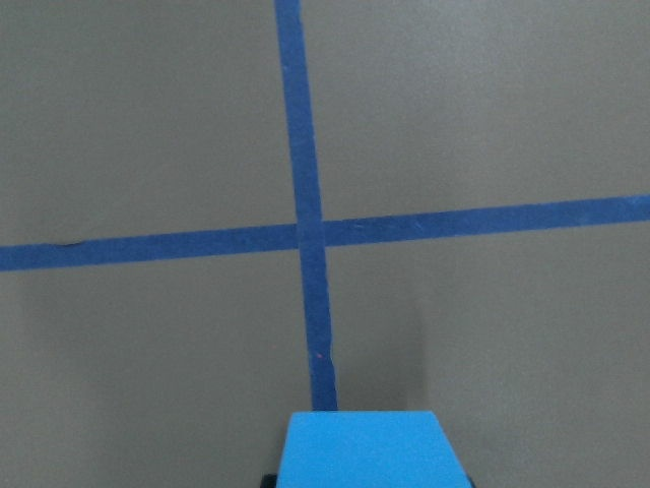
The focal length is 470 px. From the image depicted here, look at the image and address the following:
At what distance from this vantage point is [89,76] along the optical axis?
0.608 ft

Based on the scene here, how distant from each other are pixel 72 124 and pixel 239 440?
0.465 ft

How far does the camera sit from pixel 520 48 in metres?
0.18

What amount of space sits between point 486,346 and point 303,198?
91mm

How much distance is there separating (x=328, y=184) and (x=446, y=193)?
46 millimetres

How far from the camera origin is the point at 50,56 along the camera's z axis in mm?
186

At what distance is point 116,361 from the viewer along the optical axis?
0.19m

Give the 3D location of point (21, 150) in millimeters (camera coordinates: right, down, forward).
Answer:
(-121, -36, 187)

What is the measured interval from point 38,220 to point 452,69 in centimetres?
17.4

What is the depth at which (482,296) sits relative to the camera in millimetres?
181

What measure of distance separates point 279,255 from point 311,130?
0.05 metres

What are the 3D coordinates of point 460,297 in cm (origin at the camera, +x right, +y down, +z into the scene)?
(5.2, 2.1, 18.2)

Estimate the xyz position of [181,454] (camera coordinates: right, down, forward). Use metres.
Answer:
(-0.057, 0.085, 0.186)

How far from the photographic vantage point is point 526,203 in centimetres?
18.0

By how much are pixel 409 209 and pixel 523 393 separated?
84mm

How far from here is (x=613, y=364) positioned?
18.0 cm

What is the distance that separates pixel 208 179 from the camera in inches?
7.26

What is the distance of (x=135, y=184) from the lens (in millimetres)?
185
